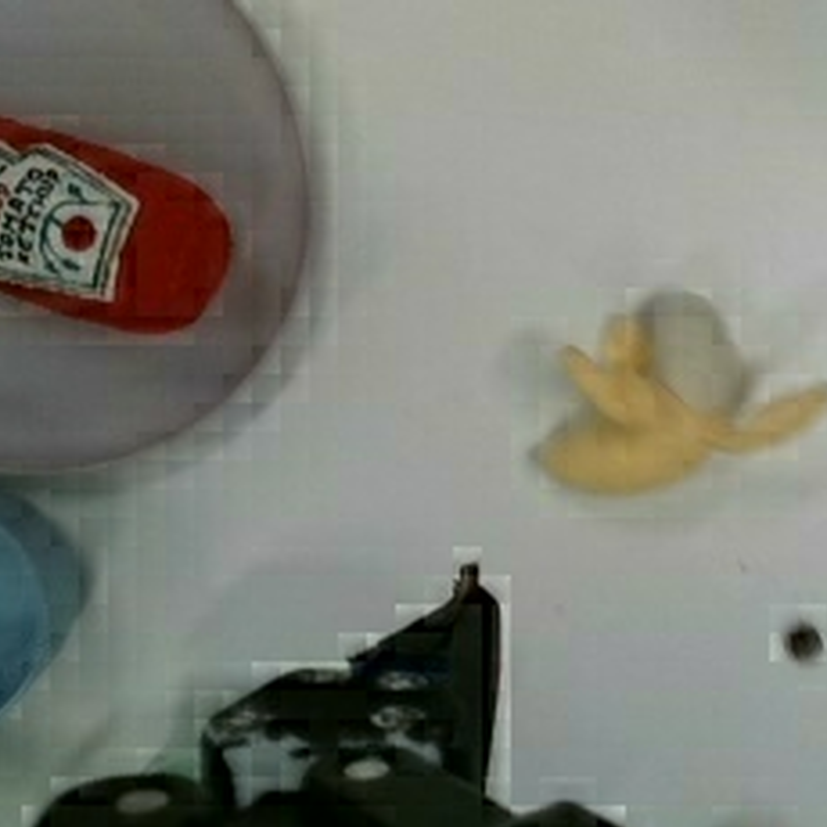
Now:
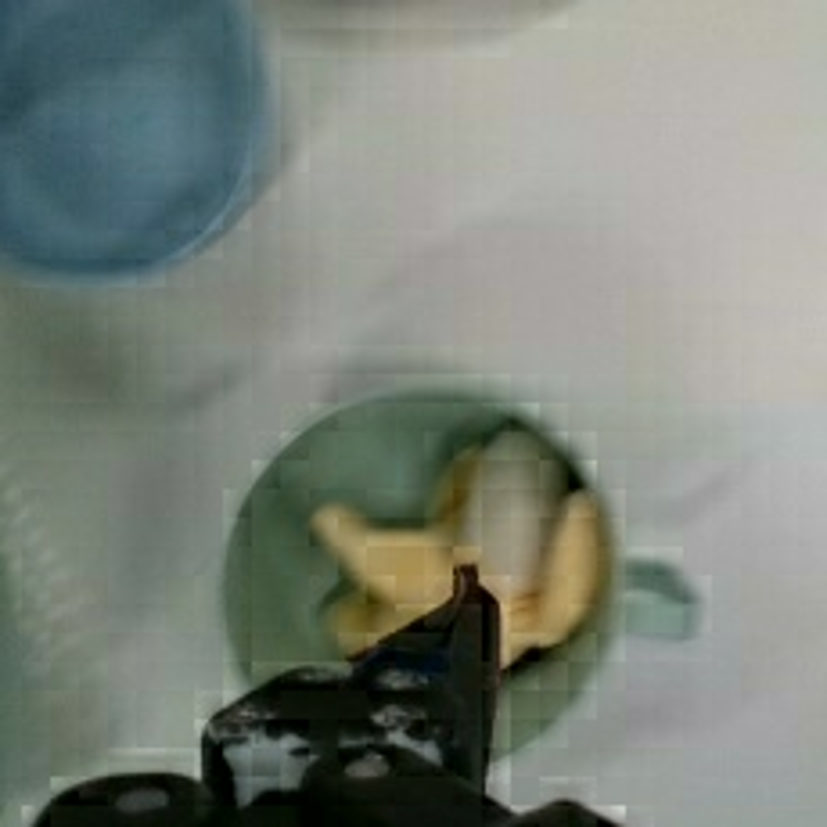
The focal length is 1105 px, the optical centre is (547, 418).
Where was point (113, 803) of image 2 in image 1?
on the gripper
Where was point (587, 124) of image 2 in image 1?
out of view
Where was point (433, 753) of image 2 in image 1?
on the gripper
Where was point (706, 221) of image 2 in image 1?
out of view
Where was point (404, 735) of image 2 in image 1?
on the gripper
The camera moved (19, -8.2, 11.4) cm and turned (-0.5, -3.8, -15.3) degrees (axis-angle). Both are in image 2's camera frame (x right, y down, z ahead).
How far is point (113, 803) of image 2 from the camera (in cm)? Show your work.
In image 1: it moves with the camera, so can't triangulate
Depth ≈ 9.4 cm
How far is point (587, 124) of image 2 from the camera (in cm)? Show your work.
In image 1: out of view, so can't triangulate
Depth ≈ 41.8 cm
